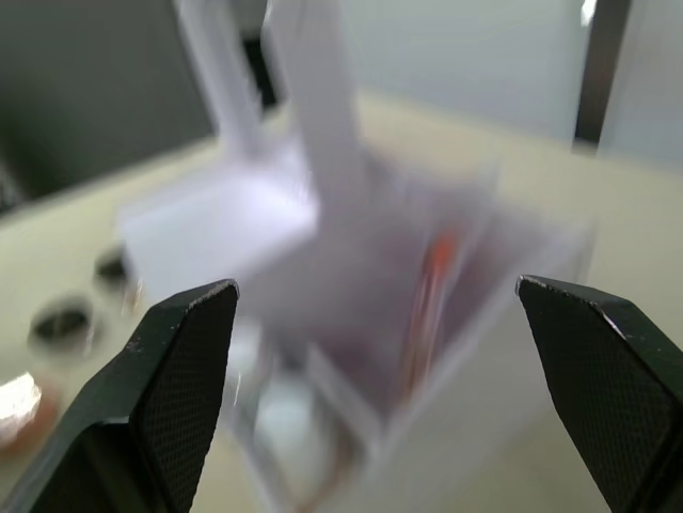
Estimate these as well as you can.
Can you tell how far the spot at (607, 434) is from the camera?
Roughly 6.9 cm from the viewpoint.
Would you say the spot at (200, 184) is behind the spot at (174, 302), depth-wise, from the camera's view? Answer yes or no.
Yes
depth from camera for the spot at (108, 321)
Roughly 38.5 cm from the viewpoint.
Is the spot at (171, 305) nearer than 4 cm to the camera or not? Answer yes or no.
No
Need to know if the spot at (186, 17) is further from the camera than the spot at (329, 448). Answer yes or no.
Yes
